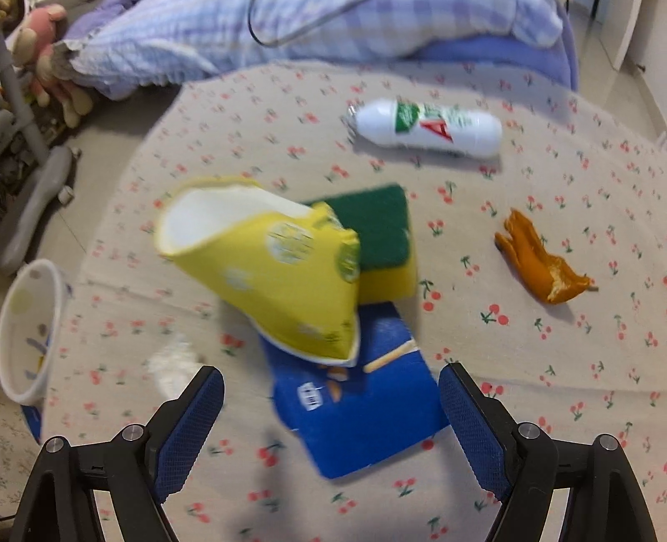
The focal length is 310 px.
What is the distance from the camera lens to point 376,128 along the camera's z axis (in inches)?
8.14

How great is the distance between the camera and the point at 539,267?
0.16 meters

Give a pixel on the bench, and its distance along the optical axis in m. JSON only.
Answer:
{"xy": [542, 375], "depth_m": 0.148}

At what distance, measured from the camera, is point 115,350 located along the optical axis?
18.8cm

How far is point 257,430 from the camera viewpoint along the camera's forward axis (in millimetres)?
156

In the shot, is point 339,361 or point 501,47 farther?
point 501,47

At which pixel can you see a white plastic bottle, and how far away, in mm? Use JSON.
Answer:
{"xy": [430, 127], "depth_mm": 194}

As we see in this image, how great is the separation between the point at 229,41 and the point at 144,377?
1.611ft

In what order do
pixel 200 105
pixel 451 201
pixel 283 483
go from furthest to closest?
pixel 200 105 > pixel 451 201 > pixel 283 483

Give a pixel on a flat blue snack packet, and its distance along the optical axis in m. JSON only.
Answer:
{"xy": [363, 421], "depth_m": 0.129}

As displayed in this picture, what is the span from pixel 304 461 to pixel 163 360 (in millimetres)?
113

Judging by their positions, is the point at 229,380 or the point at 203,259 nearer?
the point at 203,259

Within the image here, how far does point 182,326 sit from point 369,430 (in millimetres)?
137

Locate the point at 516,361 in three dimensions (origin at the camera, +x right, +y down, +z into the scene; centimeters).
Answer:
(10.4, 4.6, 15.4)

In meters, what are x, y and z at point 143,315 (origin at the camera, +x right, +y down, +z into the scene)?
(-0.141, 0.025, 0.196)

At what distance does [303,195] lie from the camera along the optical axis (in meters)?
0.22

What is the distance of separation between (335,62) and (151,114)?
0.99m

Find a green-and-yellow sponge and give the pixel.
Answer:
(388, 242)

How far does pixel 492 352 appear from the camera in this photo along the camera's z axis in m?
0.16

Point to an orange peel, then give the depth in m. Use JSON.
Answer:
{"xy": [538, 263], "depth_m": 0.161}

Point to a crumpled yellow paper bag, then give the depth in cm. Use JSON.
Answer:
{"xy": [267, 267], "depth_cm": 11.1}

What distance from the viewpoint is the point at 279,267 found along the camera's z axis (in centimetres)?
11.1

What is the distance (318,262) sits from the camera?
11.5cm
